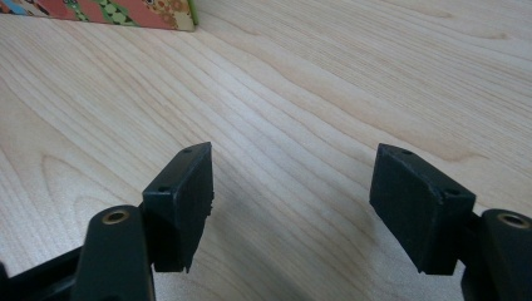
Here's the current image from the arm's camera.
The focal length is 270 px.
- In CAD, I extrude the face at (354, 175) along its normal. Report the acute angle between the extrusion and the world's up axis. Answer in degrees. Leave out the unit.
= 0
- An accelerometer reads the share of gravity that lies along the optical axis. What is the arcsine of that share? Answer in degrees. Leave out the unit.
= 61
